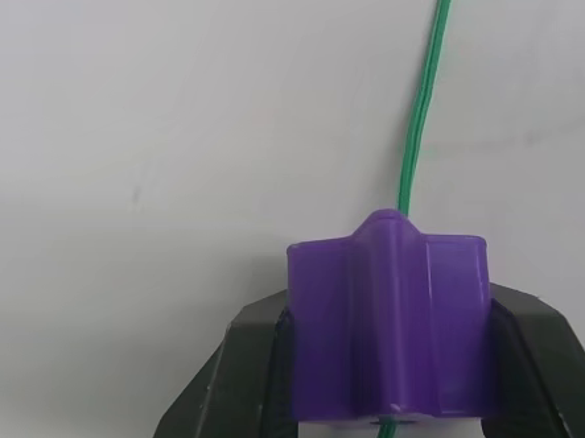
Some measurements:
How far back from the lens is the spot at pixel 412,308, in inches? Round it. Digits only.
3
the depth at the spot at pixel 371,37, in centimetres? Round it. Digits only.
13
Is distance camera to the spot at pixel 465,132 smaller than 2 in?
no
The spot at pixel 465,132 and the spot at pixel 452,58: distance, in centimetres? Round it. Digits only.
2
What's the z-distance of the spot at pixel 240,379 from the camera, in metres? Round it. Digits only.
0.07
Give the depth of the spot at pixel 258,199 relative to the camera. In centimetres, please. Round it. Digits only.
12
